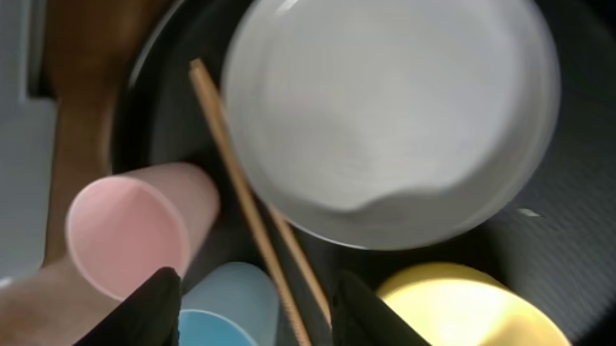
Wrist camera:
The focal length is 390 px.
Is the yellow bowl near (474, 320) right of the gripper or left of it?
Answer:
right
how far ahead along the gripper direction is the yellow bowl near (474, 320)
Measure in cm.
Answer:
~11.6 centimetres
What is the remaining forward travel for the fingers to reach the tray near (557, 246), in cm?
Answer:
~12.1 centimetres
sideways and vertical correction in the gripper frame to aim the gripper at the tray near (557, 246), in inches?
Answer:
right 7.4 inches; down 3.4 inches
